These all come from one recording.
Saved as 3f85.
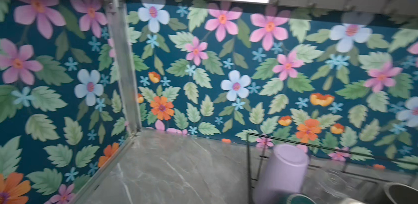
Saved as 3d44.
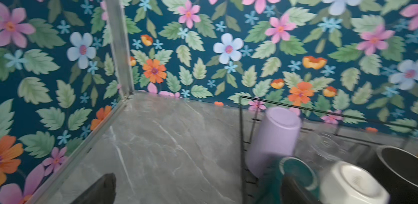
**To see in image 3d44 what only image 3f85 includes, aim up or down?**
Up

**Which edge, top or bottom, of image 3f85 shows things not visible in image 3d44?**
Top

